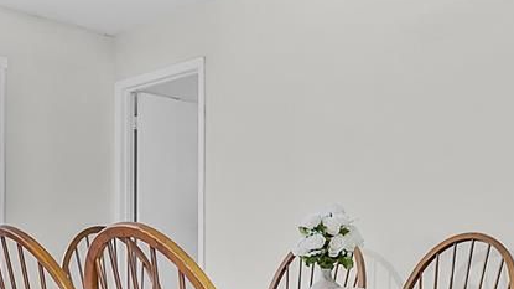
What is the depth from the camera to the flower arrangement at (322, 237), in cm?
198.9
